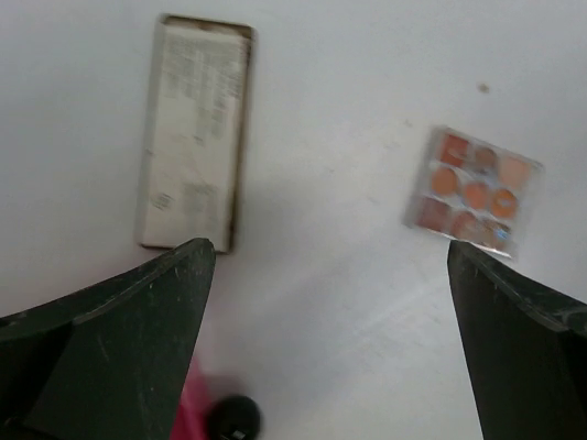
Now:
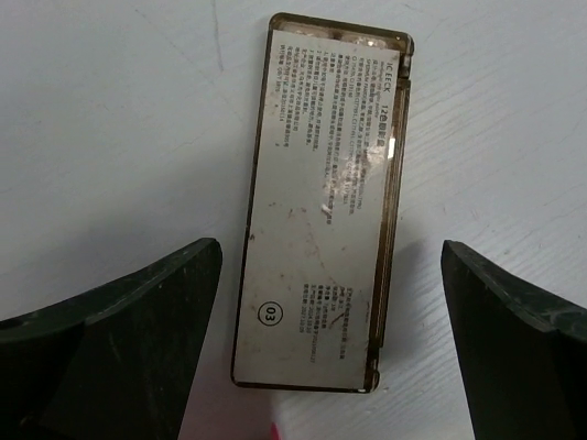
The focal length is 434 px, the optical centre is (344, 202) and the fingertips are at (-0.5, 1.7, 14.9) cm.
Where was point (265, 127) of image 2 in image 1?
[159, 85]
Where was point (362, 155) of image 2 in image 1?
[223, 103]
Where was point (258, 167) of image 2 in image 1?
[155, 111]
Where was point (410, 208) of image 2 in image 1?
[258, 137]
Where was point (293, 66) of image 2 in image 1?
[176, 47]
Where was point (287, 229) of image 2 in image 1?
[174, 148]
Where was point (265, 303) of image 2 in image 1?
[160, 195]
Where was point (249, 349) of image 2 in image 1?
[150, 224]
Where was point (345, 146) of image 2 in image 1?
[211, 97]
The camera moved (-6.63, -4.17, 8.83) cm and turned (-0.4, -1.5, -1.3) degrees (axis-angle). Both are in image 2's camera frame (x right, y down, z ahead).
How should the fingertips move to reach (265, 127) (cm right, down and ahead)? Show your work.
In image 1: (159, 85)
Lens distortion: small
With the camera's turn undone = (159, 85) rotated by (0.4, 1.5, 1.3) degrees = (175, 79)
Disparity in x = 175 - 265 = -90 px
Pixels from centre = 175 - 344 = -169 px
Depth = (focal length * move right - pixels from centre * move ahead) / disparity = (434 * (-6.63) - (-169) * 8.83) / (-90) = (-2877.42 - (-1492.27)) / (-90) = -1385.15 / (-90) = 15.4 cm
Right of the camera = (x - centre x) * depth / focal length = (265 - 344) * 15.4 / 434 = -2.8 cm
Down from the camera = (y - centre y) * depth / focal length = (127 - 202) * 15.4 / 434 = -2.7 cm
From the fingertips = (right, down, depth) - fingertips = (-2.8, -2.7, 15.4) - (-0.5, 1.7, 14.9) = (-2.3, -4.4, 0.5) cm
Would closing now pinch that exact spot? no
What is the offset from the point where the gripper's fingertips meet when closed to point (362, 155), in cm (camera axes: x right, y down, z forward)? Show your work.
In image 1: (223, 103)
Lens distortion: small
With the camera's turn undone = (223, 103) rotated by (0.4, 1.5, 1.3) degrees = (237, 98)
Disparity in x = 237 - 362 = -125 px
Pixels from centre = 237 - 344 = -107 px
Depth = (focal length * move right - pixels from centre * move ahead) / disparity = (434 * (-6.63) - (-107) * 8.83) / (-125) = (-2877.42 - (-944.81)) / (-125) = -1932.61 / (-125) = 15.5 cm
Right of the camera = (x - centre x) * depth / focal length = (362 - 344) * 15.5 / 434 = 0.6 cm
Down from the camera = (y - centre y) * depth / focal length = (155 - 202) * 15.5 / 434 = -1.7 cm
From the fingertips = (right, down, depth) - fingertips = (0.6, -1.7, 15.5) - (-0.5, 1.7, 14.9) = (1.1, -3.4, 0.6) cm
Would closing now pinch that exact spot? no
